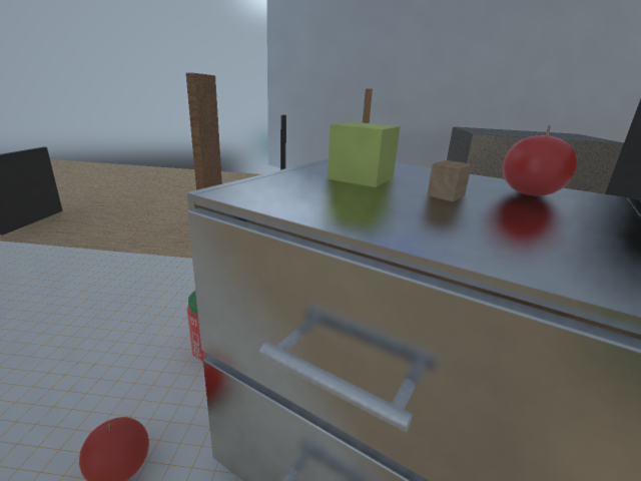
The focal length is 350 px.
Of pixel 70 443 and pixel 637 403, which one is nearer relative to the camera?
pixel 637 403

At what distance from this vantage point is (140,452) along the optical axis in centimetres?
40.7

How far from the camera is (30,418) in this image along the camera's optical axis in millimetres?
486

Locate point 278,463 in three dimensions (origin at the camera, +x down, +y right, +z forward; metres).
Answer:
(0.226, -0.042, 0.358)

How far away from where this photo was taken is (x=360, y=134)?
1.201ft

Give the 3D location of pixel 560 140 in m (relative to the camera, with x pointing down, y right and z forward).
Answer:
(-0.098, 0.235, 0.346)

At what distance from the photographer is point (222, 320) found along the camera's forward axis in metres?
0.334

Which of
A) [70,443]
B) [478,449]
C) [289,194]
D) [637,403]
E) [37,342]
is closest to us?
[637,403]

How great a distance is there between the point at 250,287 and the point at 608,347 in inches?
9.24

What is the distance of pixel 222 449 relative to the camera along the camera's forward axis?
0.415 metres

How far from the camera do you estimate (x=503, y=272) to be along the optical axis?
0.674ft

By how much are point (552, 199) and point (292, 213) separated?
0.274 meters

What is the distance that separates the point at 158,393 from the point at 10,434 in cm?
17.8

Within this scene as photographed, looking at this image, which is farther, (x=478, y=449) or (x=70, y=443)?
(x=70, y=443)

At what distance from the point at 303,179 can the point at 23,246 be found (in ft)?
3.266

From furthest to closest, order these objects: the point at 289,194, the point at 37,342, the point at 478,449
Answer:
the point at 37,342 → the point at 289,194 → the point at 478,449

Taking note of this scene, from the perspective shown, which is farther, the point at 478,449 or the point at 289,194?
the point at 289,194

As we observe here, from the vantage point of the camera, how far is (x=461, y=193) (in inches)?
13.68

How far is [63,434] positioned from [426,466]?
1.563ft

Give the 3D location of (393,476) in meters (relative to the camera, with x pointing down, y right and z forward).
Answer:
(0.184, 0.057, 0.275)

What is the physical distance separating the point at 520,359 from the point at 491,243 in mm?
83

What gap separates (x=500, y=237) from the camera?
256 mm

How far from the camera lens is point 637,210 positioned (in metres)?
0.339
